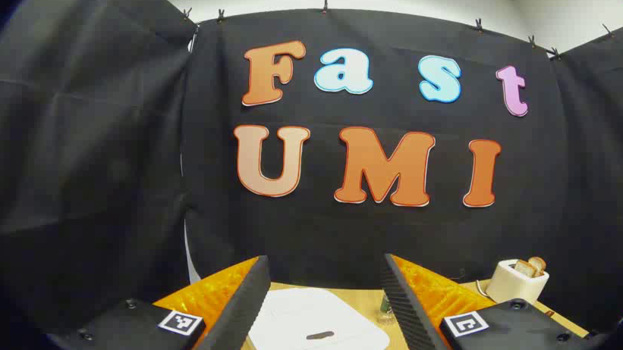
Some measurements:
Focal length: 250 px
Operator: Tell me the distance from the viewpoint to the spot at pixel (489,197).
Robot: 79.1 centimetres
Operator: What's the depth of the spot at pixel (297,167) in this frame?
Robot: 91.1 centimetres
Operator: depth check: the spot at pixel (459,148) beyond the spot at pixel (247,107)?
Robot: no
Operator: If you measured straight from the spot at pixel (507,88) to the spot at pixel (523,222) with a ruler, what would you get?
Robot: 69.4 centimetres
Operator: What distance is the spot at pixel (523,222) from the camera at?
Robot: 75.4 centimetres
